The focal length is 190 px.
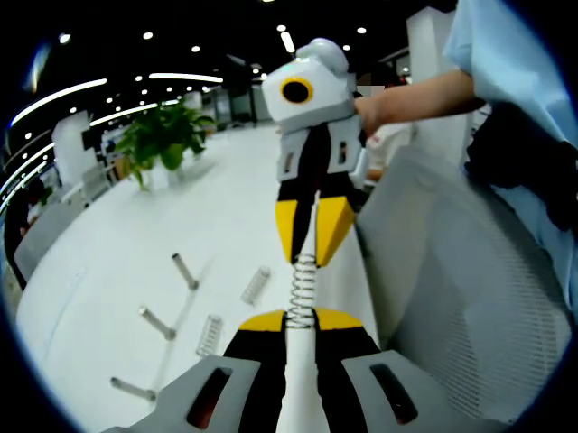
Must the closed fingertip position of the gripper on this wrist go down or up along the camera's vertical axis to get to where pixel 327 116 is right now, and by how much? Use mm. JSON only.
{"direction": "up", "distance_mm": 151}

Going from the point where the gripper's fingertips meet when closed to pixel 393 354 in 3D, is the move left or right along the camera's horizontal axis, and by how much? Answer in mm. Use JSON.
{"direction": "right", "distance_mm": 33}

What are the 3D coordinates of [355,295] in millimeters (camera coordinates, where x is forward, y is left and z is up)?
(205, -72, -87)

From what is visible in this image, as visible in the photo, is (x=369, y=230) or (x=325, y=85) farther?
(x=369, y=230)

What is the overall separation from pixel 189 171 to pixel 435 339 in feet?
2.714

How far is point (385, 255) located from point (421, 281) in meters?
0.067

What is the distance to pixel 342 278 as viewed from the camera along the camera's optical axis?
9.01 inches

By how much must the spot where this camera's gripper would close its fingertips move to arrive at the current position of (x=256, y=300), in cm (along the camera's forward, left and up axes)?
(9.3, 4.7, -3.5)

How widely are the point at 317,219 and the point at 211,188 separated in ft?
1.451

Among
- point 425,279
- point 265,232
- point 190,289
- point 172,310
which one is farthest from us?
point 265,232

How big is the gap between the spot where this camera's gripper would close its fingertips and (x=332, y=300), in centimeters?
10.1

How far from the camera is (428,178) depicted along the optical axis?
7.62 inches

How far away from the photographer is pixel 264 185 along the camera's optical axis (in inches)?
18.60

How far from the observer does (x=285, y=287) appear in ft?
0.733

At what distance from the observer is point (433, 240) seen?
0.564 feet

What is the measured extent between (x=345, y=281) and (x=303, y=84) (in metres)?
0.217

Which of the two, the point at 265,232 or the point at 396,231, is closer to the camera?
the point at 396,231

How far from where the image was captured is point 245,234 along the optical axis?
31.3 centimetres

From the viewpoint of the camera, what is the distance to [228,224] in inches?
13.50

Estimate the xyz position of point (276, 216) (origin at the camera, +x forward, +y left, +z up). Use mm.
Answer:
(149, 13, 3)

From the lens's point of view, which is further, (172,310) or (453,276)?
(172,310)

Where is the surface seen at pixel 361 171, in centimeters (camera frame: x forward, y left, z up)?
(13.5, -5.1, 3.7)

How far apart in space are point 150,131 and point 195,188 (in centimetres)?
23.8

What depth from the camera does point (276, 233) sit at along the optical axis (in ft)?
1.026

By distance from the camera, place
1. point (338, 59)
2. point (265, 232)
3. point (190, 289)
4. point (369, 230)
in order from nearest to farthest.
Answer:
point (338, 59) → point (190, 289) → point (369, 230) → point (265, 232)

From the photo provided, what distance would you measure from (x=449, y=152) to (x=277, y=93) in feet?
5.907

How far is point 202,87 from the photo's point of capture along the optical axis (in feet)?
13.658
